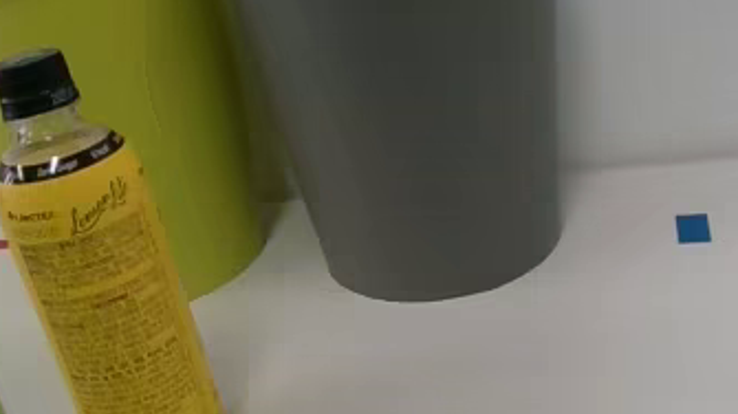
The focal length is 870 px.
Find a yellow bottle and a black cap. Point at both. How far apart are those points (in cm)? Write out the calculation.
Yellow bottle: pixel (80, 219), depth ≈ 34.5 cm
Black cap: pixel (29, 82), depth ≈ 34.1 cm
Offset in the image plane ≈ 5.7 cm
Depth offset = 34.5 - 34.1 = 0.4 cm
Total distance = sqrt(offset in the image plane^2 + depth offset^2) = sqrt(5.7^2 + 0.4^2) = 5.7 cm
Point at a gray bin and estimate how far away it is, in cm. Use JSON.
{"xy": [410, 67], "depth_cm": 44.7}
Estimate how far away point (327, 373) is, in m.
0.469
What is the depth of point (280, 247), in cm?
62.6
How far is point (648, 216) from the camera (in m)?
0.557
